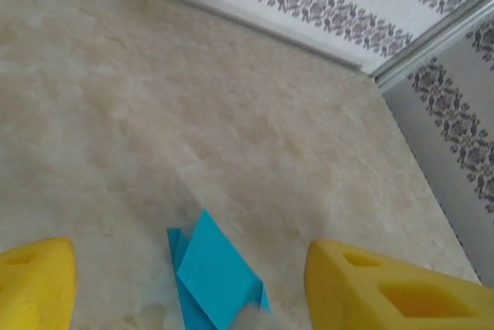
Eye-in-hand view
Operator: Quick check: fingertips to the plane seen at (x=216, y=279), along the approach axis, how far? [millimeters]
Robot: Approx. 202 mm
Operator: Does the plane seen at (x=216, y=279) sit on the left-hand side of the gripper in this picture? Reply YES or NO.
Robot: NO
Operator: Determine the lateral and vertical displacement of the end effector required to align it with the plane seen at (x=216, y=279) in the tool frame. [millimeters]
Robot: 24 mm to the right, 234 mm down
